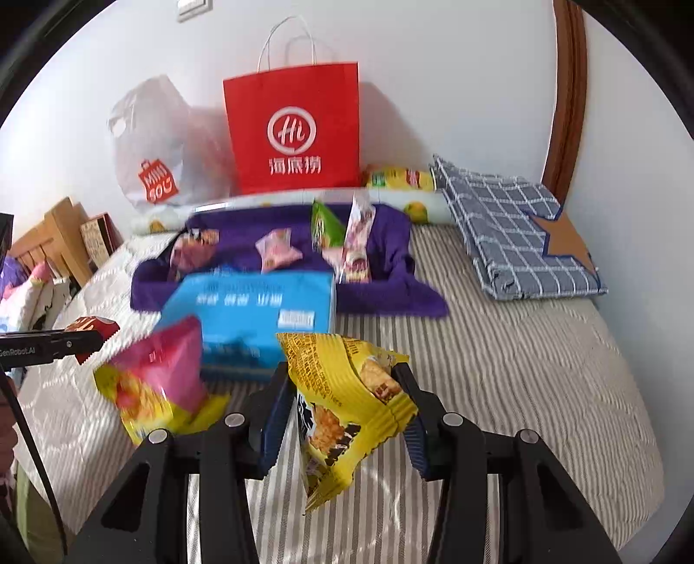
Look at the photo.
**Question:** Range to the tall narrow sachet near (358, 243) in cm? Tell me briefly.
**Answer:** 28 cm or so.

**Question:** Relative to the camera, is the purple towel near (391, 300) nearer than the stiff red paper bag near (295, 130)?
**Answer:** Yes.

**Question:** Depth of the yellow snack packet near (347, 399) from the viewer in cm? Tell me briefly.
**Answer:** Around 8 cm.

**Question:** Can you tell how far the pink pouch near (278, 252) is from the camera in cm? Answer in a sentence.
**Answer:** It's about 32 cm away.

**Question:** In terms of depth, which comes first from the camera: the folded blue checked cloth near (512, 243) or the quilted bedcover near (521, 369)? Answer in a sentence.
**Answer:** It looks like the quilted bedcover is nearer.

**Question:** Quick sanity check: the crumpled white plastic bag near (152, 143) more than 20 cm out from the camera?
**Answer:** Yes.

